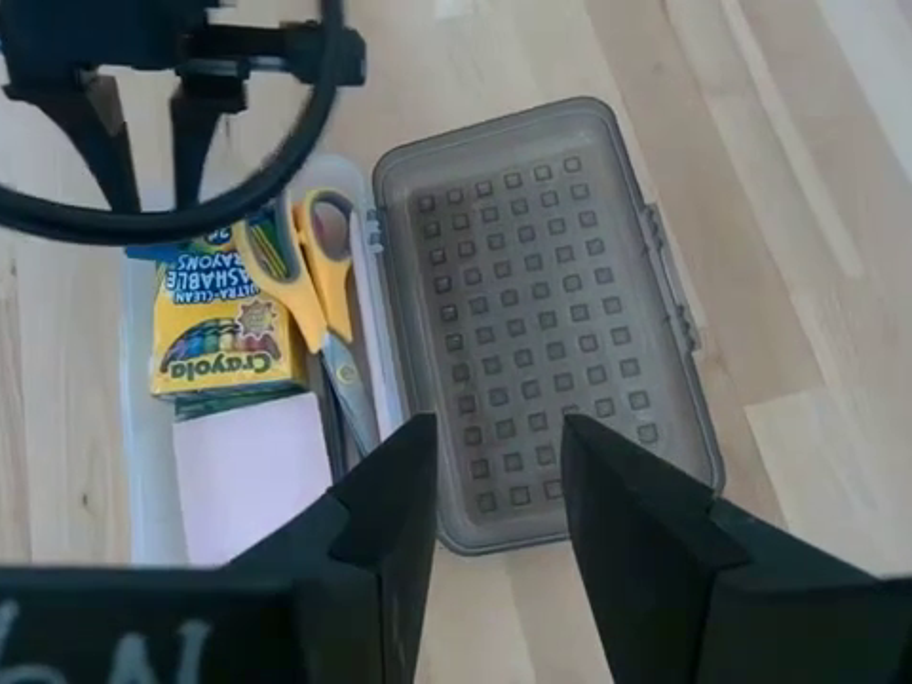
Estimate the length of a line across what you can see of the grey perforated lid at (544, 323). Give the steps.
Physical size ≈ 14.6 cm
Edges: (399, 359), (672, 292)
Size in the image = √((672 − 399)² + (359 − 292)²) = 281 px
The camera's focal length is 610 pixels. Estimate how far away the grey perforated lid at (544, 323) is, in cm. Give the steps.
Depth = focal length × physical size ÷ size in the image = 610 × 14.6 ÷ 281 = 31.7 cm
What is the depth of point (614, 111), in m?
0.371
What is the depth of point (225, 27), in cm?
23.8
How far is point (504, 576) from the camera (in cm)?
30.1
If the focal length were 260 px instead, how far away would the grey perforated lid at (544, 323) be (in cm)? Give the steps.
Depth = focal length × physical size ÷ size in the image = 260 × 14.6 ÷ 281 = 13.5 cm
